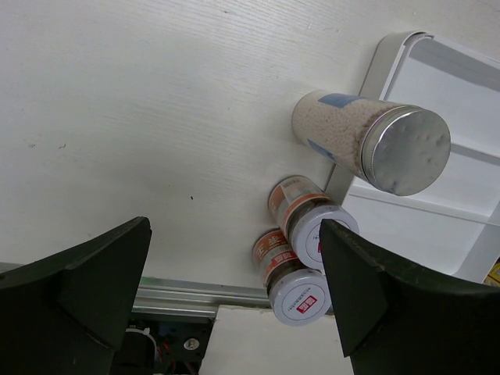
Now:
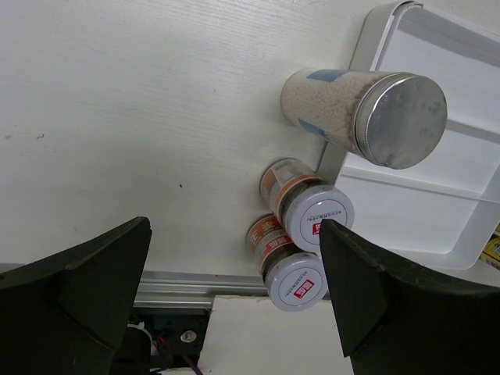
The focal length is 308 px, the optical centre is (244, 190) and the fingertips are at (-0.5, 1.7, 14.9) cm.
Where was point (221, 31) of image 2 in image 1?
[237, 53]
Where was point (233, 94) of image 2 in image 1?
[247, 113]
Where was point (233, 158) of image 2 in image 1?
[244, 174]
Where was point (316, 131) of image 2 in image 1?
[324, 153]
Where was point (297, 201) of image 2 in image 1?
[304, 219]
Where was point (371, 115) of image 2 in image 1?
[377, 145]
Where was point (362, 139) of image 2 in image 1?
[367, 166]
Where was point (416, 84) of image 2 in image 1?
[421, 118]
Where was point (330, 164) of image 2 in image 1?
[338, 183]
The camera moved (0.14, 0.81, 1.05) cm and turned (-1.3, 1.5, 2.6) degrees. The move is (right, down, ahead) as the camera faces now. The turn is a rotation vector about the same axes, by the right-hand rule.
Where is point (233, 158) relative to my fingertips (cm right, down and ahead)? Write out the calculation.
Same point in image 1: (244, 174)
Lens distortion: small
Without the rotation = (244, 174) rotated by (1.3, -1.5, -2.6) degrees = (235, 167)
Shift in y = 167 - 158 = 9 px, too small to triangulate
Estimated depth ≈ 32.5 cm
Right of the camera = (x - centre x) * depth / focal length = (233 - 244) * 32.5 / 308 = -1.2 cm
Down from the camera = (y - centre y) * depth / focal length = (158 - 190) * 32.5 / 308 = -3.4 cm
From the fingertips = (right, down, depth) - fingertips = (-1.2, -3.4, 32.5) - (-0.5, 1.7, 14.9) = (-0.7, -5.1, 17.6) cm
Is that point where the fingertips would close? no
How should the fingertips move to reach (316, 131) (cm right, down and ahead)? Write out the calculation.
Same point in image 1: (324, 153)
Lens distortion: small
Without the rotation = (324, 153) rotated by (1.3, -1.5, -2.6) degrees = (314, 143)
Shift in y = 143 - 131 = 12 px
Pixels from centre = 143 - 190 = -47 px
Depth = (focal length * move down - pixels from centre * move ahead) / shift = (308 * 0.81 - (-47) * 1.05) / 12 = (249.48 - (-49.35)) / 12 = 298.83 / 12 = 24.9 cm
Right of the camera = (x - centre x) * depth / focal length = (316 - 244) * 24.9 / 308 = 5.8 cm
Down from the camera = (y - centre y) * depth / focal length = (131 - 190) * 24.9 / 308 = -4.8 cm
From the fingertips = (right, down, depth) - fingertips = (5.8, -4.8, 24.9) - (-0.5, 1.7, 14.9) = (6.3, -6.5, 10.0) cm
Is that point where the fingertips would close? no
